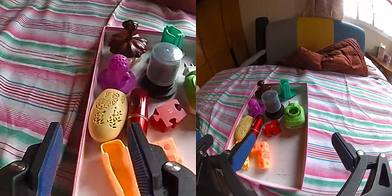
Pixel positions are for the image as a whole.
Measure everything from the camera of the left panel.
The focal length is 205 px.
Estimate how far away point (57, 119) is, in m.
0.259
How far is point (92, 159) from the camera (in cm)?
21.8
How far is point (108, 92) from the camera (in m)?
0.256
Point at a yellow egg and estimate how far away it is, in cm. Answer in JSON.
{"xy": [108, 114], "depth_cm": 22.9}
